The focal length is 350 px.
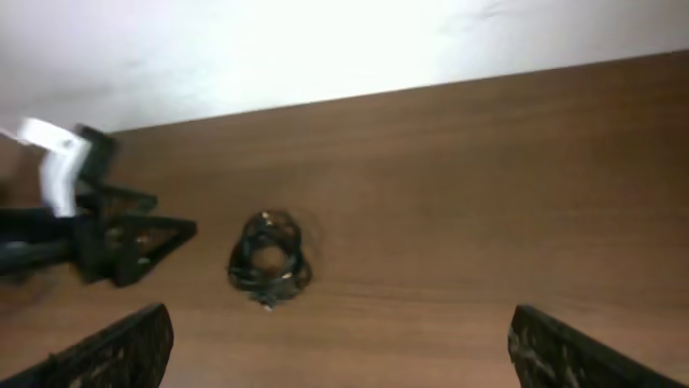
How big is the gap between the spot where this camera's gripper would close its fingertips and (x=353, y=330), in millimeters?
442

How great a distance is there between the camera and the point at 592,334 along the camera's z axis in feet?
1.41

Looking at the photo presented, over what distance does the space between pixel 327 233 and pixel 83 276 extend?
0.36m

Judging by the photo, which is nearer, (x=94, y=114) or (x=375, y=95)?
(x=375, y=95)

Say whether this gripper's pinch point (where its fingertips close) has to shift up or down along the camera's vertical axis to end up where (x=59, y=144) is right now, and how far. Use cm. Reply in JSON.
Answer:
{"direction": "up", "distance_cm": 7.4}

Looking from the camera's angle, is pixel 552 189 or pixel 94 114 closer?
pixel 552 189

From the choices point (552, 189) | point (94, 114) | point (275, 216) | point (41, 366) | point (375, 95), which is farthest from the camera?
point (94, 114)

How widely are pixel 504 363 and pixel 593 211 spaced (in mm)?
252

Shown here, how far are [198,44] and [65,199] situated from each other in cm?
43.0

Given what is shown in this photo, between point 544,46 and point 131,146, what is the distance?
894 mm

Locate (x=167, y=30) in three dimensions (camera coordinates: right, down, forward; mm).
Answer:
(-303, -282, 603)

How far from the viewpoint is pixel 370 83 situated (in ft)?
2.26

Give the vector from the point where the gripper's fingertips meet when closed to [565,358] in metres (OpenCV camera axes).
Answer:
(0.046, -0.001, -0.024)

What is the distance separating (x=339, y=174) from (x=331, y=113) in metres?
0.15

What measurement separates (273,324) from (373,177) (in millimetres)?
293

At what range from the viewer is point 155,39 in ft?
2.04

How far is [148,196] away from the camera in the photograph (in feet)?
1.34

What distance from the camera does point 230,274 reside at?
581 mm

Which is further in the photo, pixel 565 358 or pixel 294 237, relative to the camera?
pixel 294 237

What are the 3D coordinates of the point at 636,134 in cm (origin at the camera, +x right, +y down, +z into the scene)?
(45.7, -9.1, 53.5)

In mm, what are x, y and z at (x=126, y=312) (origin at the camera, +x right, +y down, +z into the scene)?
(-383, 213, 618)

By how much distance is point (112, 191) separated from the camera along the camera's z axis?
0.37m

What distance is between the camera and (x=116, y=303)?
63.2cm

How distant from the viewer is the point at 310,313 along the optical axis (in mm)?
533

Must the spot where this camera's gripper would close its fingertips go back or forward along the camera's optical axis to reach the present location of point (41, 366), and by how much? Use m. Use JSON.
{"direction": "back", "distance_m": 0.034}

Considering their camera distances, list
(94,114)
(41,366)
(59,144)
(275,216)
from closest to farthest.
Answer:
(41,366)
(59,144)
(275,216)
(94,114)

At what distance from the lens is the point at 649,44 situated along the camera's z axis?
0.58m
